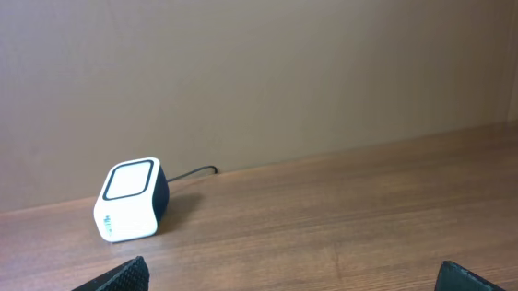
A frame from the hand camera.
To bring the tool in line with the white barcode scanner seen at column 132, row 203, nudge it left.
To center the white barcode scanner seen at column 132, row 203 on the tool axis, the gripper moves 24.0 cm to the left and 16.5 cm down.
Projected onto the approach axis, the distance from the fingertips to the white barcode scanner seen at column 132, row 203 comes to 30.5 cm.
